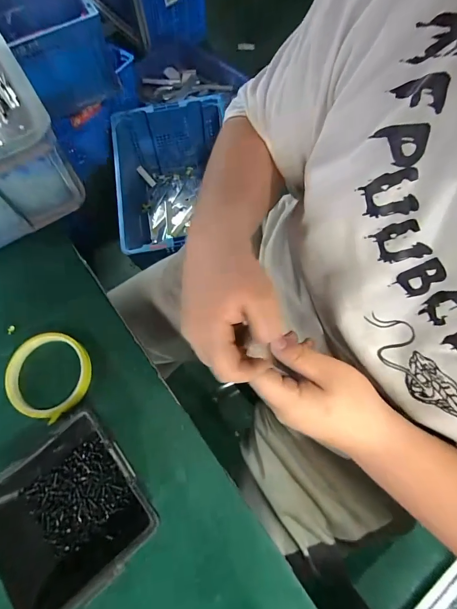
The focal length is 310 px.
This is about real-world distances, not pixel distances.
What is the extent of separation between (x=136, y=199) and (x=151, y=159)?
0.663ft

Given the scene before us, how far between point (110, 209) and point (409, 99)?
1.359 meters

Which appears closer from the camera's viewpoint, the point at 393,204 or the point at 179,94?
the point at 393,204

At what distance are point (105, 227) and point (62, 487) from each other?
1238 millimetres

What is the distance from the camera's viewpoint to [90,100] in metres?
1.201

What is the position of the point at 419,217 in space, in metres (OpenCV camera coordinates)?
(0.128, -0.059, 0.215)

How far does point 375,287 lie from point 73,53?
1.294 metres

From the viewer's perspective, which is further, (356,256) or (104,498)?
(104,498)

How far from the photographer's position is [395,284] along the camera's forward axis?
0.814 feet

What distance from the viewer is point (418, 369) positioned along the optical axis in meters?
0.259

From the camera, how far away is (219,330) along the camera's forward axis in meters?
0.239

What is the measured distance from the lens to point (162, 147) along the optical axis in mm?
1243

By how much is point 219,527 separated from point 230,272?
242 millimetres

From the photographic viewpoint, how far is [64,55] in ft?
3.274

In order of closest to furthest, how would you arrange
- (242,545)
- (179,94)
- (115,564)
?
(115,564)
(242,545)
(179,94)

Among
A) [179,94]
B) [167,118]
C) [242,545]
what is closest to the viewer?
[242,545]

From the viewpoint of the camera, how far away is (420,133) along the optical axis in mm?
192

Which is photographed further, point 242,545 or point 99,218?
point 99,218

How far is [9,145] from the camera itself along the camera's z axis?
30.0 centimetres

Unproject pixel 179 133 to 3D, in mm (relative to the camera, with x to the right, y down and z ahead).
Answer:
(-195, -679, 1205)

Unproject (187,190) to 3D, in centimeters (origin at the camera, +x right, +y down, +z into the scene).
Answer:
(-17.9, -49.1, 132.2)

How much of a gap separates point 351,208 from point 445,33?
0.108 metres

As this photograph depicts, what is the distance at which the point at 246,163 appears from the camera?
0.329m
